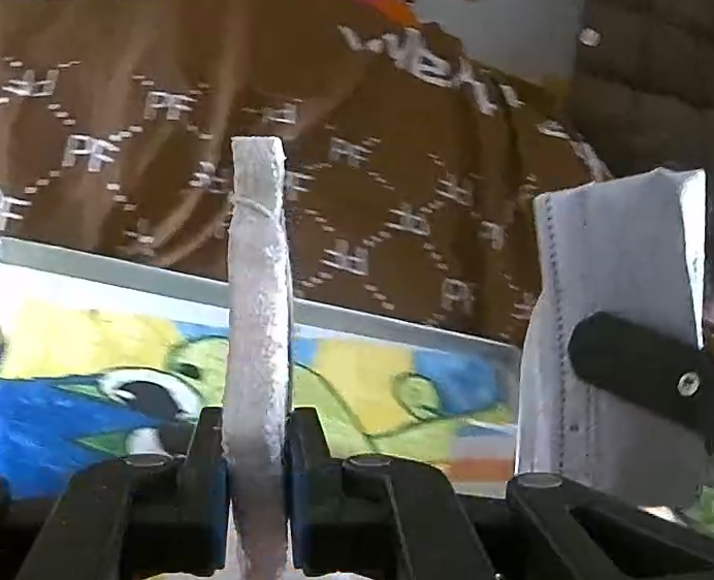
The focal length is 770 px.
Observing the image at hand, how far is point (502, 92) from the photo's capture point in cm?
77.1

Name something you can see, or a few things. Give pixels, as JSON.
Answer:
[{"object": "grey towel", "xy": [257, 276]}]

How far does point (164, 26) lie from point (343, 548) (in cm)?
55.0

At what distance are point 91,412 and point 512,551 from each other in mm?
280

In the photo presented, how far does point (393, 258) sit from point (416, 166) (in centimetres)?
10.2

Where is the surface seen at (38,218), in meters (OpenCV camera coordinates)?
(-0.192, -0.042, 0.439)

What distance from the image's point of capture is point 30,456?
0.945 feet

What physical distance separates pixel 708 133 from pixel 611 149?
0.395 feet

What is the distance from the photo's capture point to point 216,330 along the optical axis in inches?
17.28

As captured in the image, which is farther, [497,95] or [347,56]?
[497,95]

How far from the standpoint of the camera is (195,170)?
1.639ft

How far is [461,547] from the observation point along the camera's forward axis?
83mm

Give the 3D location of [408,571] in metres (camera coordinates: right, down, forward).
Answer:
(0.006, 0.030, 0.078)

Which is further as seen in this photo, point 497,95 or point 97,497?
point 497,95

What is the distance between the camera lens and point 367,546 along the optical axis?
0.319ft

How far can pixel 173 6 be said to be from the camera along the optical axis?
0.587 m

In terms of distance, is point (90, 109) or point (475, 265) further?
point (475, 265)

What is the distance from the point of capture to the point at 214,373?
408 mm
